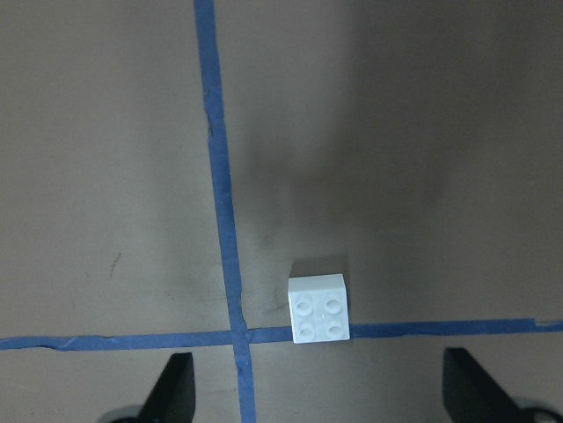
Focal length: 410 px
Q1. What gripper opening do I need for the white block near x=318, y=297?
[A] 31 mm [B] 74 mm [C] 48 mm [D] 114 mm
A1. A

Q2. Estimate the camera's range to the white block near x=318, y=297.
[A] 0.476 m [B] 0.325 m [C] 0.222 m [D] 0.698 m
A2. C

